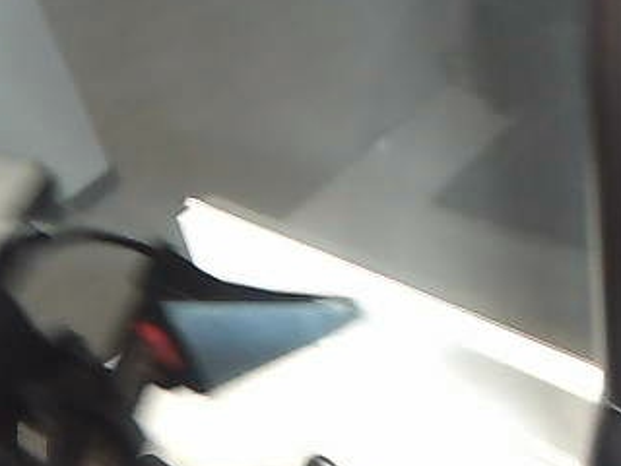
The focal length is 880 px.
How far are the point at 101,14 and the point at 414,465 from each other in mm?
292

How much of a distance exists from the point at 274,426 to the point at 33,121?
0.32 m

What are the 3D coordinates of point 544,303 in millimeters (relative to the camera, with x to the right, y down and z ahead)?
(99, 30, 369)

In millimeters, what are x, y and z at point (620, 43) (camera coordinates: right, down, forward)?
(64, -39, 175)

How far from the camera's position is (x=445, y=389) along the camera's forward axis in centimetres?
43.6

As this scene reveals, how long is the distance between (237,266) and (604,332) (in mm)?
327

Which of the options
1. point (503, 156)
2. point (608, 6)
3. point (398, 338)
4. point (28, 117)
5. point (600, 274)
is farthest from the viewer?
point (28, 117)

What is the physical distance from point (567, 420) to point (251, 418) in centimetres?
17.1

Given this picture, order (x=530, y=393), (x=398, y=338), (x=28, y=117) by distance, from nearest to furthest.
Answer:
(x=530, y=393)
(x=398, y=338)
(x=28, y=117)

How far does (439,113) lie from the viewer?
346 millimetres

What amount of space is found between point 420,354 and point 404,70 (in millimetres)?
154

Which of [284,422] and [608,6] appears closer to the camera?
[608,6]

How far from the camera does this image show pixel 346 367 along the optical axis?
48.2cm

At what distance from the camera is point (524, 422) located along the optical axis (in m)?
0.40

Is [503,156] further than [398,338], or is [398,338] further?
[398,338]

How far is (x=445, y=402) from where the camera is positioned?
441 millimetres

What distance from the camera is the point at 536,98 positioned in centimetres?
30.4

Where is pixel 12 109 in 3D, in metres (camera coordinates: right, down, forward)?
(-0.219, -0.092, 0.674)

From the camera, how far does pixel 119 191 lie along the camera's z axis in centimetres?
62.2

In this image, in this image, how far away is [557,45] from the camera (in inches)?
11.14

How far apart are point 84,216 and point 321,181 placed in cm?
31.9

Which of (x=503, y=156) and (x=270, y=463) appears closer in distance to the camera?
(x=503, y=156)

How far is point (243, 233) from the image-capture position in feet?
1.70
